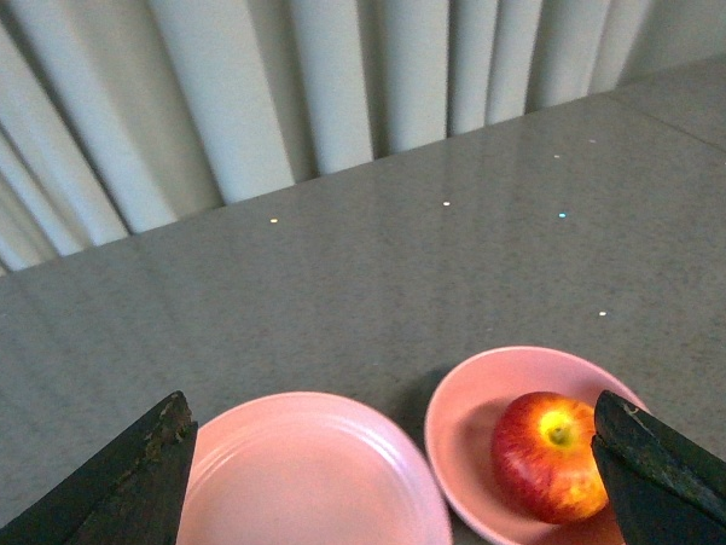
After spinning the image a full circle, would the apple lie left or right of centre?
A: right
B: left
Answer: A
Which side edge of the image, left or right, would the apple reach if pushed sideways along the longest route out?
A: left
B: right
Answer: A
